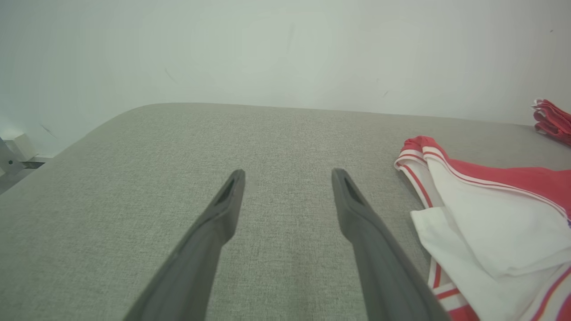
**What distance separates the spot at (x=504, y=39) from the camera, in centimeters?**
The depth is 51.1 centimeters.

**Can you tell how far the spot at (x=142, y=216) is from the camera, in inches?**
Its depth is about 8.1 inches.

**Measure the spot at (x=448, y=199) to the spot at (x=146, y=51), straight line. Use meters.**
Roughly 0.700 meters in a straight line.

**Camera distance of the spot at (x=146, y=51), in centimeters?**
It's about 54.0 centimeters away.

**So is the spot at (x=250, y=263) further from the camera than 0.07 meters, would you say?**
Yes.

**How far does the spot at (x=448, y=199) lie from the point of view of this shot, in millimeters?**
Approximately 206 millimeters.

